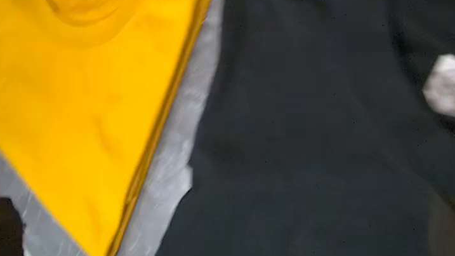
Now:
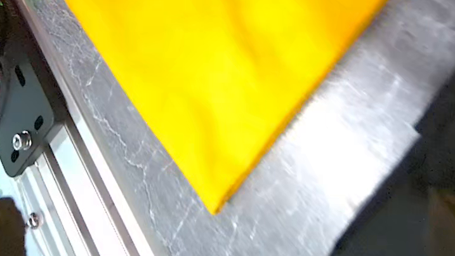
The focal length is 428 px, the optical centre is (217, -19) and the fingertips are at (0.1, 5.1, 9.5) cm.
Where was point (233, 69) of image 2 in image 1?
[101, 166]
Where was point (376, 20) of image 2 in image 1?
[170, 113]
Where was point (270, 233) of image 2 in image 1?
out of view
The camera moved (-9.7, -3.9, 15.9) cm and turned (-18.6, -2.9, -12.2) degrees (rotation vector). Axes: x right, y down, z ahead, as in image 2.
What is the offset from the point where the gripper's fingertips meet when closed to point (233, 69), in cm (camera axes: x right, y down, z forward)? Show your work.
Same point in image 1: (101, 166)
Lens distortion: small
With the camera's turn undone = (101, 166) rotated by (18.6, 2.9, 12.2) degrees = (112, -7)
Parallax in x = 112 - 233 = -121 px
Pixels from centre = 112 - 217 = -105 px
Depth = (focal length * move right - pixels from centre * move ahead) / parallax = (428 * (-9.7) - (-105) * 15.9) / (-121) = (-4151.6 - (-1669.5)) / (-121) = -2482.1 / (-121) = 20.5 cm
Right of the camera ~ 0.7 cm
Down from the camera ~ 3.9 cm
Offset = (right, down, depth) - fingertips = (0.7, 3.9, 20.5) - (0.1, 5.1, 9.5) = (0.6, -1.2, 11.0) cm
Would the fingertips close on that exact spot? no
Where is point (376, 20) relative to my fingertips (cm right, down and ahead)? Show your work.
Same point in image 1: (170, 113)
Lens distortion: small
With the camera's turn undone = (170, 113) rotated by (18.6, 2.9, 12.2) degrees = (182, -39)
Parallax in x = 182 - 376 = -194 px
Pixels from centre = 182 - 217 = -35 px
Depth = (focal length * move right - pixels from centre * move ahead) / parallax = (428 * (-9.7) - (-35) * 15.9) / (-194) = (-4151.6 - (-556.5)) / (-194) = -3595.1 / (-194) = 18.5 cm
Right of the camera = (x - centre x) * depth / focal length = (376 - 217) * 18.5 / 428 = 6.9 cm
Down from the camera = (y - centre y) * depth / focal length = (20 - (-19)) * 18.5 / 428 = 1.7 cm
Offset = (right, down, depth) - fingertips = (6.9, 1.7, 18.5) - (0.1, 5.1, 9.5) = (6.8, -3.4, 9.0) cm
Would the fingertips close on that exact spot? no
